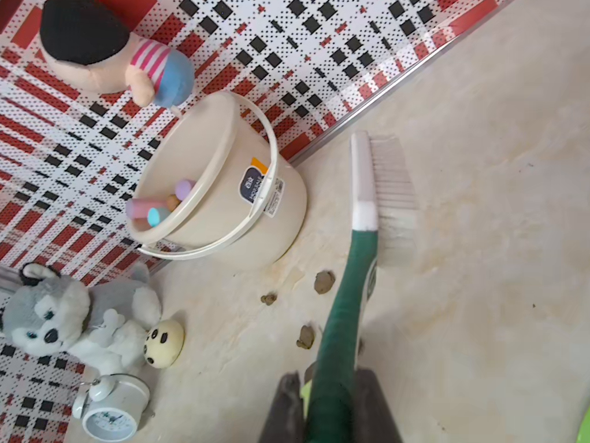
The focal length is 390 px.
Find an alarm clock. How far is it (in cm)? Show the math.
Pixel: (110, 404)
Endpoints: (78, 393), (140, 417)
Apparent span = √((140 − 78)² + (417 − 393)²) = 66 px
Actual span ≈ 9.6 cm
Distance from the camera = focal length × actual span ÷ apparent span = 390 × 9.6 ÷ 66 = 56.7 cm
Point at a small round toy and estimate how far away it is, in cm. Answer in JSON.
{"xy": [164, 342], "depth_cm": 61.5}
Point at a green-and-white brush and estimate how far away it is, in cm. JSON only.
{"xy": [384, 202], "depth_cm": 16.1}
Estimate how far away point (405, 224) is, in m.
0.159
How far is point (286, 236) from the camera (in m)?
0.554
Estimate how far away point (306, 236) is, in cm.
56.6
